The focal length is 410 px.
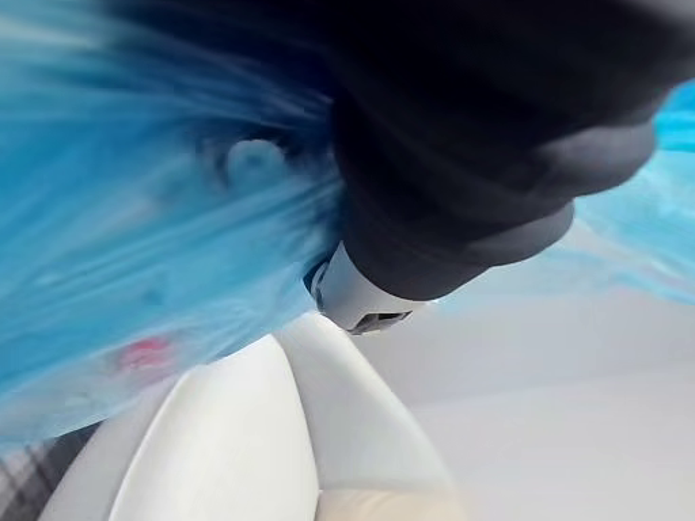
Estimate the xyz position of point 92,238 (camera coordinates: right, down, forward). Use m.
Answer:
(-0.067, -0.006, 0.111)

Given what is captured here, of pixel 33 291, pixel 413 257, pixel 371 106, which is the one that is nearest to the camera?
pixel 371 106

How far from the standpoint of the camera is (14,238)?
0.345ft

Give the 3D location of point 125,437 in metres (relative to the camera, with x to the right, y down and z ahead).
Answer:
(-0.309, 0.247, 0.589)

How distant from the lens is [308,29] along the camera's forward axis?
6.6 cm

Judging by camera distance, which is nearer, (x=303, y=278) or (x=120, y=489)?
(x=303, y=278)

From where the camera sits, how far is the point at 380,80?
0.060 meters

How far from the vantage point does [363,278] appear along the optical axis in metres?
0.107

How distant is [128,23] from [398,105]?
0.057 meters

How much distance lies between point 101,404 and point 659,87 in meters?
0.197

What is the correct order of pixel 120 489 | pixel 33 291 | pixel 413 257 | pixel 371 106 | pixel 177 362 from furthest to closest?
pixel 120 489 > pixel 177 362 > pixel 33 291 > pixel 413 257 > pixel 371 106

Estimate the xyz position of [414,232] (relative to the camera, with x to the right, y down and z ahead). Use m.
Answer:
(0.013, -0.005, 0.078)

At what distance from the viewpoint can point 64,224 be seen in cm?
10.7

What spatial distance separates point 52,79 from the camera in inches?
3.38

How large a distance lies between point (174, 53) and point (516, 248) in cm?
7.9

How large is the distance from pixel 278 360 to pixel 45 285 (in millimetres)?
827

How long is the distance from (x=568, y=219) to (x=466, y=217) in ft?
0.074

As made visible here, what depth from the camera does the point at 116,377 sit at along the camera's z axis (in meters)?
0.157

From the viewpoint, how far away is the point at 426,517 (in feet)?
2.793

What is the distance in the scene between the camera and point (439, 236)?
77 mm

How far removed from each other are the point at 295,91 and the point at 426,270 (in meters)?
0.052

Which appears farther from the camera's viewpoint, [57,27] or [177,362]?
[177,362]
